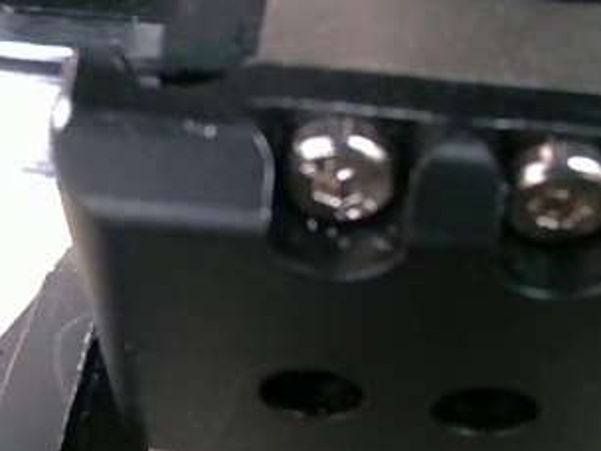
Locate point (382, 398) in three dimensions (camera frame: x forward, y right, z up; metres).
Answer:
(0.054, 0.006, -0.012)

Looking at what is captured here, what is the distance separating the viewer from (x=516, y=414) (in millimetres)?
56

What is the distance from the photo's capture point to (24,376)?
6.4 centimetres

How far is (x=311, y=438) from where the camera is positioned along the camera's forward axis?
5.8 centimetres

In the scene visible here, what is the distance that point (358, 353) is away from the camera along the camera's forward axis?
0.165 ft

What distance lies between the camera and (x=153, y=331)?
50mm

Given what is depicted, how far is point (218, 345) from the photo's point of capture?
1.99 inches

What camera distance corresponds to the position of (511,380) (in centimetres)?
5.2

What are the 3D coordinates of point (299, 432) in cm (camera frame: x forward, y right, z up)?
(5.8, 0.0, -1.5)

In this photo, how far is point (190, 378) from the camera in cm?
5.3

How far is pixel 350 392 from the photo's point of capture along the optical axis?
5.5 cm

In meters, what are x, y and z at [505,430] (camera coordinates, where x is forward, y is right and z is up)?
(0.056, 0.015, -0.014)
